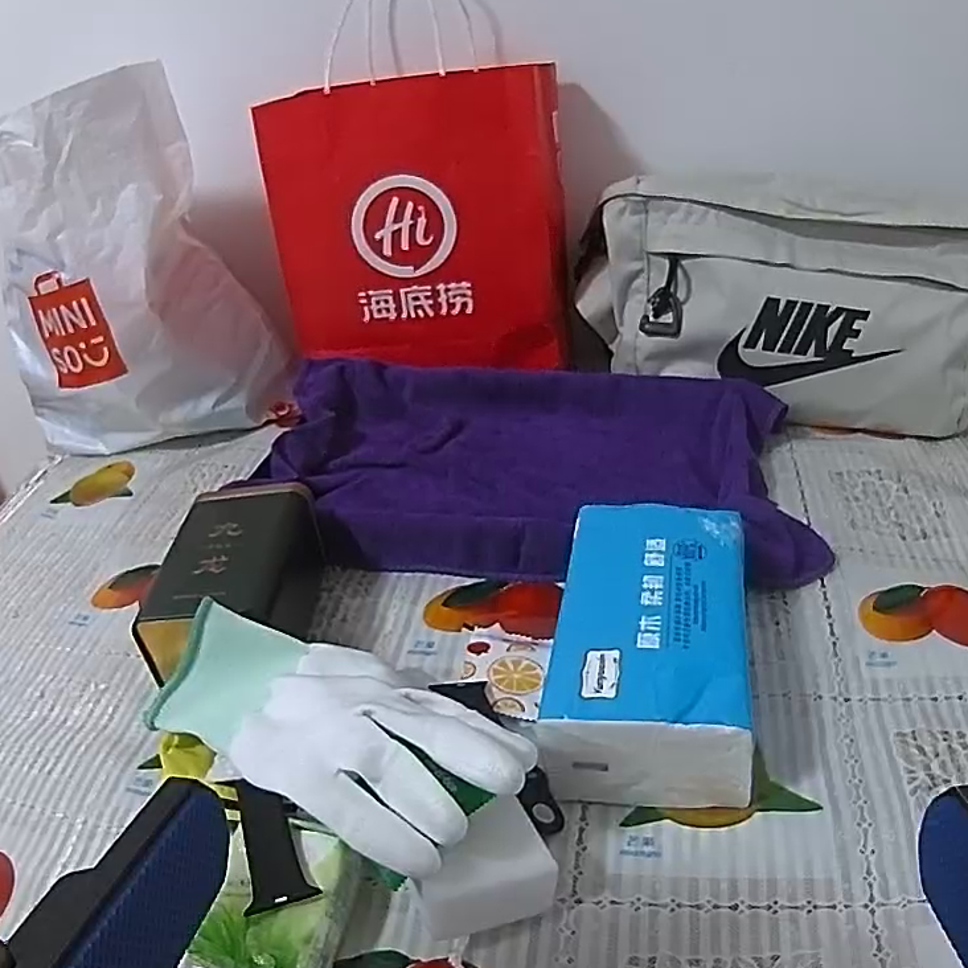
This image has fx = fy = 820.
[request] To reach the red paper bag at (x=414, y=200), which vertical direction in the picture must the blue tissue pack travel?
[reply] up
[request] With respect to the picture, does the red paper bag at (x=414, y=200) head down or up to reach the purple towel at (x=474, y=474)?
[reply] down
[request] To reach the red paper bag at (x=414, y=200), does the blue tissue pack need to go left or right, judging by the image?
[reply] left
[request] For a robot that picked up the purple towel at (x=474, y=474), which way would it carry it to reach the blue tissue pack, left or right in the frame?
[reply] right
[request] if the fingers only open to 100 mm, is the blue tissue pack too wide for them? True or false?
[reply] False
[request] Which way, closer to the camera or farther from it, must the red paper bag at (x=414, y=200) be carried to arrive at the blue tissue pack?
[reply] closer
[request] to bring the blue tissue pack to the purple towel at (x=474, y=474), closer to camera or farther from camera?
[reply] farther
